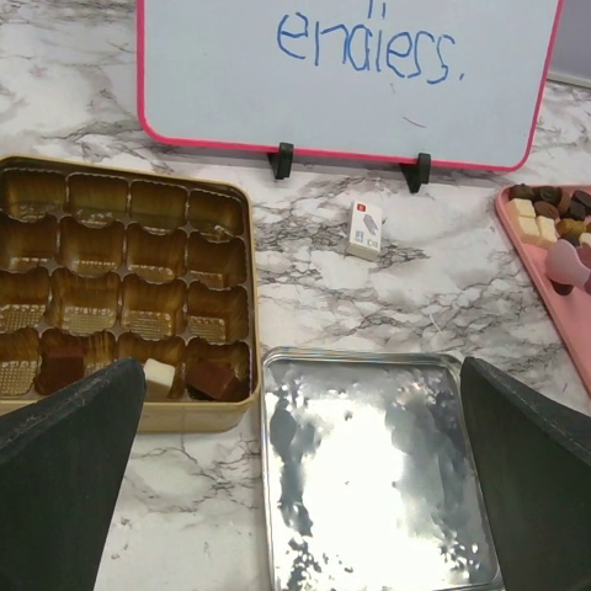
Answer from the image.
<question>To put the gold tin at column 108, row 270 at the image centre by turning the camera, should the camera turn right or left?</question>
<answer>left</answer>
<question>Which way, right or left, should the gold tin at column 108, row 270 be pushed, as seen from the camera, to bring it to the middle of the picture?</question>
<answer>right</answer>
